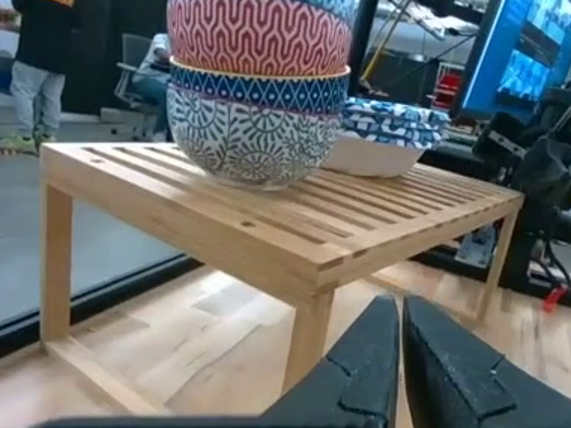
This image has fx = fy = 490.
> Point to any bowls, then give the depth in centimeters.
260,68, 28.6 centimetres
